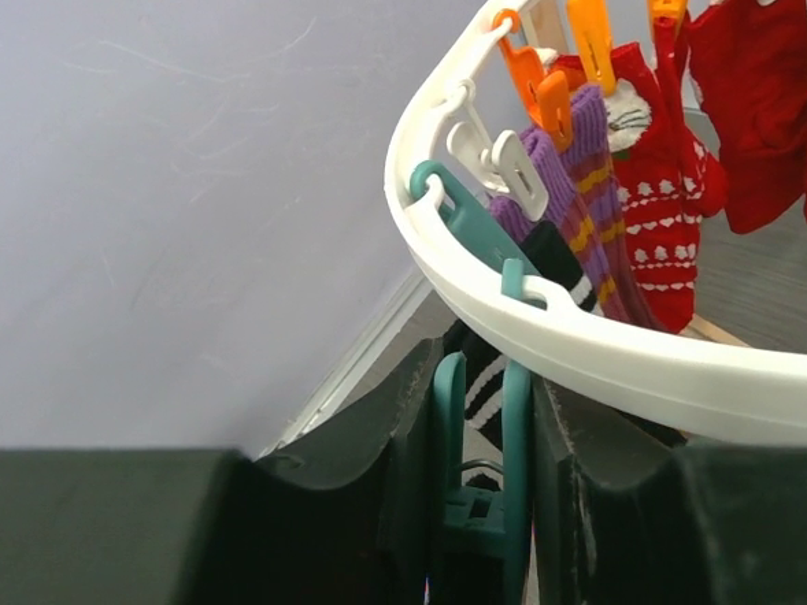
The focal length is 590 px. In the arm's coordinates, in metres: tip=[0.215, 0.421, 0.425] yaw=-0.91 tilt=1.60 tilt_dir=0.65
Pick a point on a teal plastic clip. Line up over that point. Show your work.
Teal plastic clip: pixel (484, 529)
Going straight down, the gripper lands at: (479, 355)
Error right in the image ≈ 0.003 m
Error up in the image ≈ -0.045 m
Image right, in the arm's axes = (cos(yaw), sin(yaw)) = (cos(-0.91), sin(-0.91)) = (0.614, -0.790)
Image up, in the arm's axes = (-sin(yaw), cos(yaw)) = (0.790, 0.614)
Move = error right × image right + error up × image up = 0.003 × (0.614, -0.790) + (-0.045) × (0.790, 0.614) = (-0.034, -0.030) m
New position = tip + move = (0.215, 0.421) + (-0.034, -0.030) = (0.181, 0.391) m
Length of the move = √((-0.034)² + (-0.030)²) = 0.045 m
Already lined up (within 0.02 m)? 0.045 ≥ 0.02, so no
